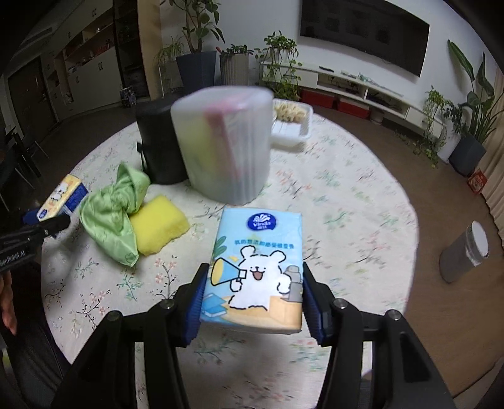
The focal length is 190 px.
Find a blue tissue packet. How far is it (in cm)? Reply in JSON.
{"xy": [254, 280], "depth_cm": 9.4}
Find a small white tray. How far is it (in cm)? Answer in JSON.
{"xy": [284, 138], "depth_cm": 30.1}
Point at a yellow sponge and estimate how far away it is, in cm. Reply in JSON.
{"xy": [158, 222], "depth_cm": 19.1}
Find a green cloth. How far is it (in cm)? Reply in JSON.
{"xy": [104, 210], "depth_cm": 14.8}
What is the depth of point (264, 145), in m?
0.204
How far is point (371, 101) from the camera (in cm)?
134.2
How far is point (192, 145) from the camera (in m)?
0.194
